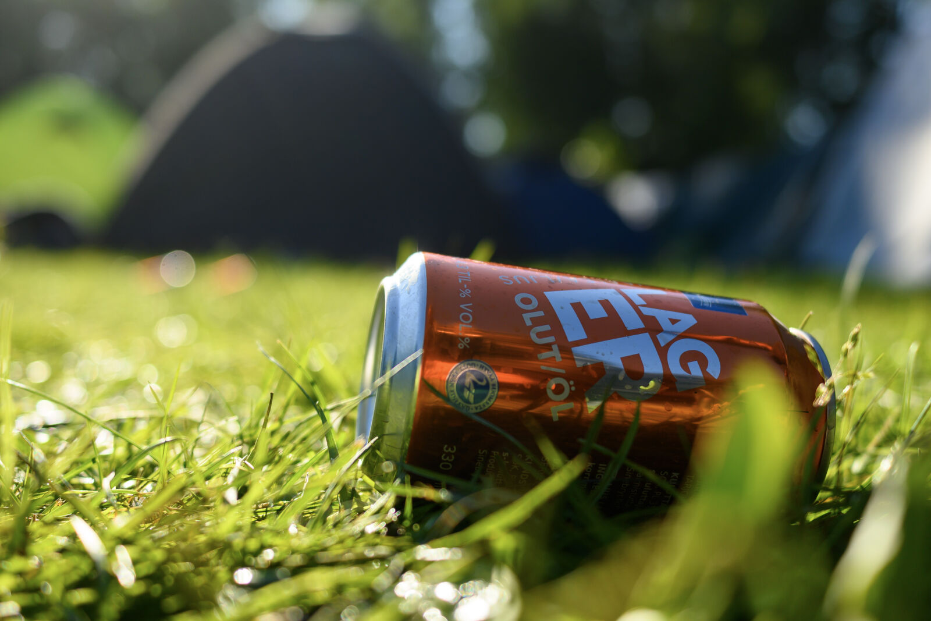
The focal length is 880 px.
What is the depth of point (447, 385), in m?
0.214
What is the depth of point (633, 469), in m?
0.215
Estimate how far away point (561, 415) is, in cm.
21.5
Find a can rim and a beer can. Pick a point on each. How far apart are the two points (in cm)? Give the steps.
Can rim: pixel (393, 366), depth ≈ 21.9 cm
Beer can: pixel (565, 375), depth ≈ 21.7 cm
Offset across the image ≈ 4.3 cm
Depth offset = 21.9 − 21.7 = 0.2 cm
Distance = √(offset across the image² + depth offset²) = √(4.3² + 0.2²) = 4.3 cm
